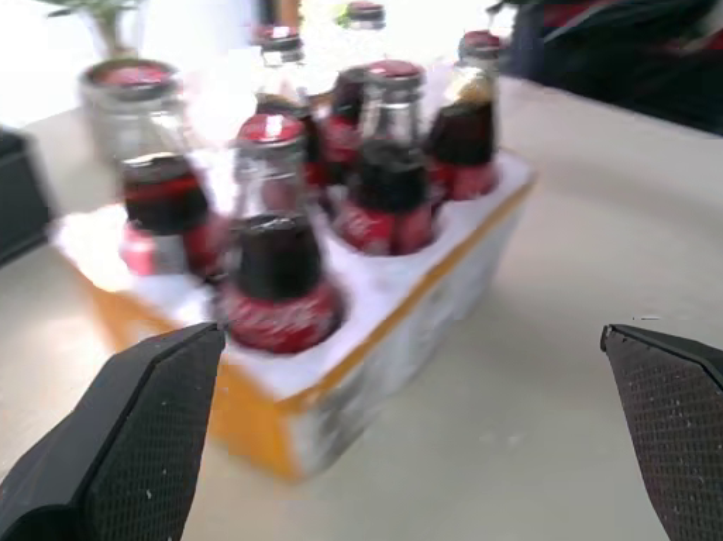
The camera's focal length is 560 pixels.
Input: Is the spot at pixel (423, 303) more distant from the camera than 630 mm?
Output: no
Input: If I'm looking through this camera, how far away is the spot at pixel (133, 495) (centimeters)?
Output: roughly 6.4 cm
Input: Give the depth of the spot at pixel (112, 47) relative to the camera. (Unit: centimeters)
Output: roughly 52.4 cm
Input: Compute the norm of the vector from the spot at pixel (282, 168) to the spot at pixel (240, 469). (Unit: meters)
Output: roughly 0.172 m
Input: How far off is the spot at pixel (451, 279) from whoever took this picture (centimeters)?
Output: roughly 32.1 cm
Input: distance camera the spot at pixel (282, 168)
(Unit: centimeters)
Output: roughly 22.0 cm
